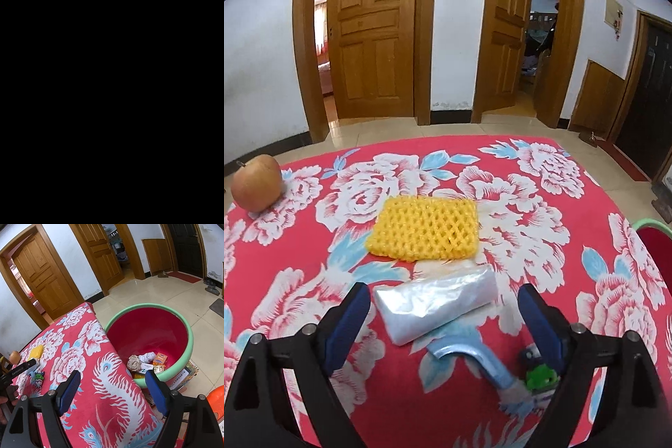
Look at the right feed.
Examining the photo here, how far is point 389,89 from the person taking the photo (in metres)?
1.50

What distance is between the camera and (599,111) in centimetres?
171.6

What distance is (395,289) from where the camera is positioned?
0.11 meters

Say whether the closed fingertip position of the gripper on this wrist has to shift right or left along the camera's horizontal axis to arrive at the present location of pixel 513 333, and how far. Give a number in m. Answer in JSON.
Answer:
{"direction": "right", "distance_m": 0.045}

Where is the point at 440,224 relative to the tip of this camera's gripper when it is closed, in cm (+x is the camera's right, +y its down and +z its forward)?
(-0.5, -3.7, 3.1)

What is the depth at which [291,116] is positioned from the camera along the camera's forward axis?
1.13 meters

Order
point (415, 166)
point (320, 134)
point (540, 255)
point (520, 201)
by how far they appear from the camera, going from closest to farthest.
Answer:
point (540, 255), point (520, 201), point (415, 166), point (320, 134)

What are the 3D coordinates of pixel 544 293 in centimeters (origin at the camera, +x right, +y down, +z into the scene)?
(7.3, 5.3, 14.4)

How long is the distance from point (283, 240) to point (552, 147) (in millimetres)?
398

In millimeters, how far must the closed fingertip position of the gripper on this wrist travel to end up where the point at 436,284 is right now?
12

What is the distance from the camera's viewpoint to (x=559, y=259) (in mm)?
165

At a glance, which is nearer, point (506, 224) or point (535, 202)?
point (506, 224)

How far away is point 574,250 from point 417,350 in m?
0.16

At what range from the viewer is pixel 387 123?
1.60 metres

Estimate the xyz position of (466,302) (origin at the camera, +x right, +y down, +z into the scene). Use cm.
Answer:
(1.1, 4.7, 12.1)

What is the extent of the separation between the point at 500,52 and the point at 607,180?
1.51 m

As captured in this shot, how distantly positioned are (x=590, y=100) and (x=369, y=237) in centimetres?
254.5

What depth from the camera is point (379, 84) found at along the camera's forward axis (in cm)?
145.4

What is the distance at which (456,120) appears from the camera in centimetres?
161.7

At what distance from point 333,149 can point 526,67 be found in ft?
11.05

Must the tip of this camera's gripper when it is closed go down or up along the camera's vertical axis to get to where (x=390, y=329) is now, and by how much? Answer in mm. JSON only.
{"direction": "down", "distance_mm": 22}

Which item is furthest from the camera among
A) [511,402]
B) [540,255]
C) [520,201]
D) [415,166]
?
[415,166]

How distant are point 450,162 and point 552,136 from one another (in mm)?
1912

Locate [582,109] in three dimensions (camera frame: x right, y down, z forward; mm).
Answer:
(1460, -1247, 1700)

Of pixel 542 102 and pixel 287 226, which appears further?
pixel 542 102

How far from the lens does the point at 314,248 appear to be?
6.22 inches

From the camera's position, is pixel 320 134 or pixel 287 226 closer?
pixel 287 226
